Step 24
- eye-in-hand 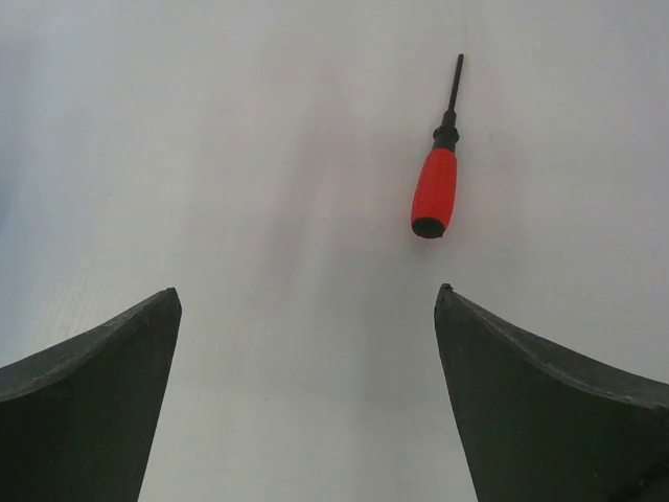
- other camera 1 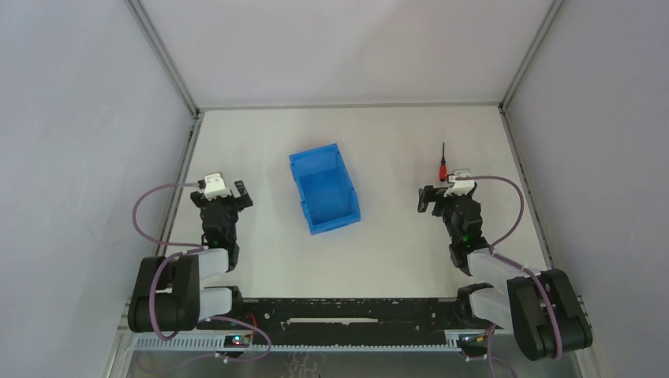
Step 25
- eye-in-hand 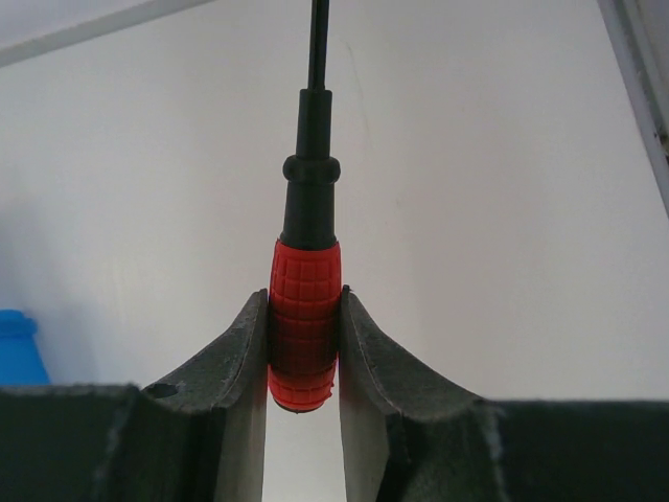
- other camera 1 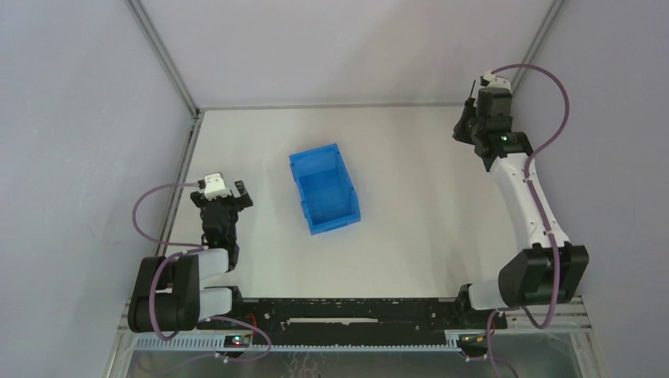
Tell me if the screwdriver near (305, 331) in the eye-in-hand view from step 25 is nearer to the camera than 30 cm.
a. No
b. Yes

b. Yes

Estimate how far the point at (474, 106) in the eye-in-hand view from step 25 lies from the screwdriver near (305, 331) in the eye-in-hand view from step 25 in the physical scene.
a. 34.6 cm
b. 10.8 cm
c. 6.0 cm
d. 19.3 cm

a. 34.6 cm

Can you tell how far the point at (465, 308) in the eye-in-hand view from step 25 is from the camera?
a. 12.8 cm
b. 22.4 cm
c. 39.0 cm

c. 39.0 cm

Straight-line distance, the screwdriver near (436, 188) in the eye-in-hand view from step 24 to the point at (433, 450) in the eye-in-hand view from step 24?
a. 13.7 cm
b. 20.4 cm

a. 13.7 cm

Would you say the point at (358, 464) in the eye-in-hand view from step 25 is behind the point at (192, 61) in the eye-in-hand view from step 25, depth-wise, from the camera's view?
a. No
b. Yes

a. No

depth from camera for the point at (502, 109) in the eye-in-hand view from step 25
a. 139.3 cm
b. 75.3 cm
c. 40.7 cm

c. 40.7 cm

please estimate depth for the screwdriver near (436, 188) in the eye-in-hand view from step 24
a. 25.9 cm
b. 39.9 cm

a. 25.9 cm

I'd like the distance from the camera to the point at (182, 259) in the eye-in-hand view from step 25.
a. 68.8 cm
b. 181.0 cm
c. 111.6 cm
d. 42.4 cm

d. 42.4 cm

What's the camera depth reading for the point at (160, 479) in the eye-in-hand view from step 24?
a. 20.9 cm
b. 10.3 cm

a. 20.9 cm

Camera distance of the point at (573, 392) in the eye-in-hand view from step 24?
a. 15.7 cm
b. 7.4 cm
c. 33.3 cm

b. 7.4 cm

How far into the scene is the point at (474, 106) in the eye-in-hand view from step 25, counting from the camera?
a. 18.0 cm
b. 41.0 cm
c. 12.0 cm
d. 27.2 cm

b. 41.0 cm

